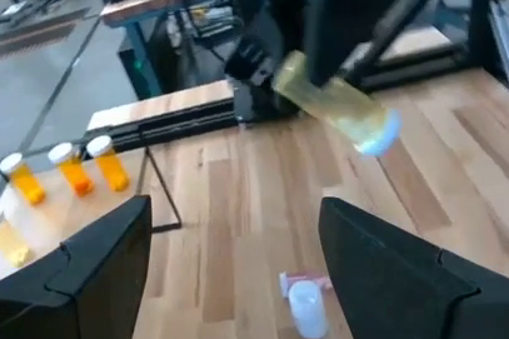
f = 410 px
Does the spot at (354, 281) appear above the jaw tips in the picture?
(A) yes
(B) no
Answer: (B) no
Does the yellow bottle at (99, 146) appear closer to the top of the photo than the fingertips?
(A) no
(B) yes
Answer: (B) yes
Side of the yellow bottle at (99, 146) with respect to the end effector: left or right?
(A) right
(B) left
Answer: (B) left
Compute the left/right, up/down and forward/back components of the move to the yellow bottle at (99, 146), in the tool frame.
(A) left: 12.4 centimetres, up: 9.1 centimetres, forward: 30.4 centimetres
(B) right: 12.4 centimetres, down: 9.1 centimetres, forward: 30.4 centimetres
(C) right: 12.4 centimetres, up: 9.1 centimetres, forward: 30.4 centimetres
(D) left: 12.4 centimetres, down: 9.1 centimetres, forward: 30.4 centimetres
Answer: (D) left: 12.4 centimetres, down: 9.1 centimetres, forward: 30.4 centimetres
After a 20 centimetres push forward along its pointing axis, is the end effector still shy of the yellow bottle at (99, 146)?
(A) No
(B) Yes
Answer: (B) Yes
